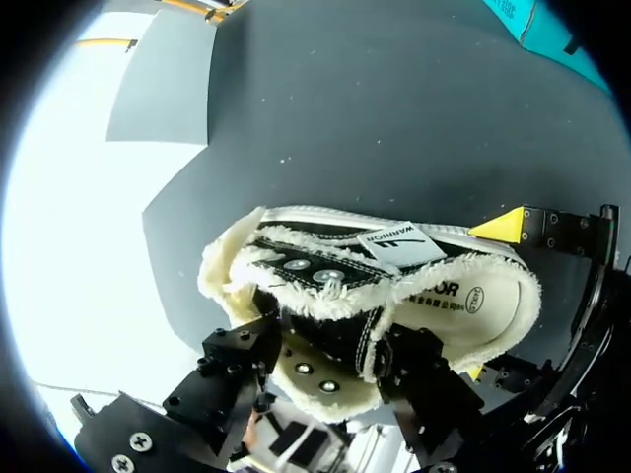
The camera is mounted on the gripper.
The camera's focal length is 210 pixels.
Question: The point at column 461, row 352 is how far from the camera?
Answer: Looks like 9 cm.

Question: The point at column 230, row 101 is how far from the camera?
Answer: Looks like 19 cm.

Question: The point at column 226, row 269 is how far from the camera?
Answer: Looks like 11 cm.

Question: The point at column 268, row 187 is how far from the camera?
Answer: Looks like 18 cm.

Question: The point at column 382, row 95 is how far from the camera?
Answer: Looks like 12 cm.

